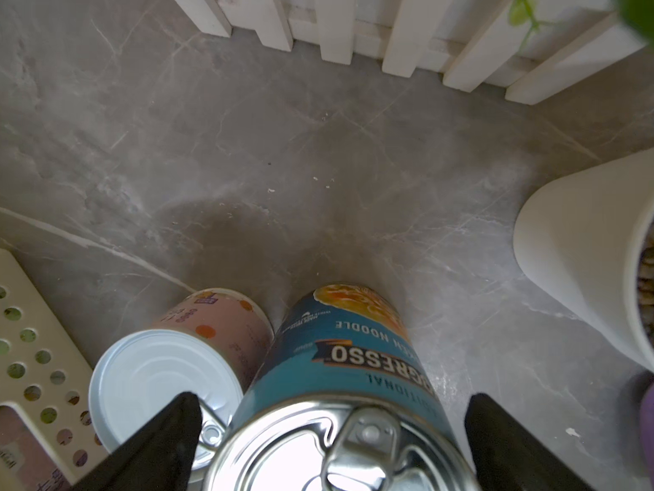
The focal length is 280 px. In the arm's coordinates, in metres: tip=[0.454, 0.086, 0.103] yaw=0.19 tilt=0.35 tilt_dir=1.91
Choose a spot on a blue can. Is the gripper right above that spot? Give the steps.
Blue can: pixel (342, 351)
Going straight down, the gripper lands at: (325, 408)
Gap right in the picture ~ 0.005 m
Gap up in the picture ~ 0.015 m
Picture right, in the arm's axes = (cos(yaw), sin(yaw)) = (cos(0.19), sin(0.19)) = (0.982, 0.189)
Picture up, in the arm's axes = (-sin(yaw), cos(yaw)) = (-0.189, 0.982)
Move = gap right * picture right + gap up * picture up = 0.005 * (0.982, 0.189) + 0.015 * (-0.189, 0.982) = (0.002, 0.016) m
Target = tip + move = (0.454, 0.086) + (0.002, 0.016) = (0.456, 0.102) m
Distance to move = sqrt(0.002**2 + 0.016**2) = 0.016 m
Lined up (within 0.02 m)? 0.016 < 0.02, so yes
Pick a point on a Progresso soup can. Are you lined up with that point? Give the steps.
Progresso soup can: pixel (339, 426)
Going straight down, the gripper lands at: (325, 408)
Gap right in the picture ~ 0.005 m
Gap up in the picture ~ 0.004 m
Picture right, in the arm's axes = (cos(yaw), sin(yaw)) = (cos(0.19), sin(0.19)) = (0.982, 0.189)
Picture up, in the arm's axes = (-sin(yaw), cos(yaw)) = (-0.189, 0.982)
Move = gap right * picture right + gap up * picture up = 0.005 * (0.982, 0.189) + 0.004 * (-0.189, 0.982) = (0.004, 0.005) m
Target = tip + move = (0.454, 0.086) + (0.004, 0.005) = (0.458, 0.091) m
Distance to move = sqrt(0.004**2 + 0.005**2) = 0.006 m
Lined up (within 0.02 m)? 0.006 < 0.02, so yes
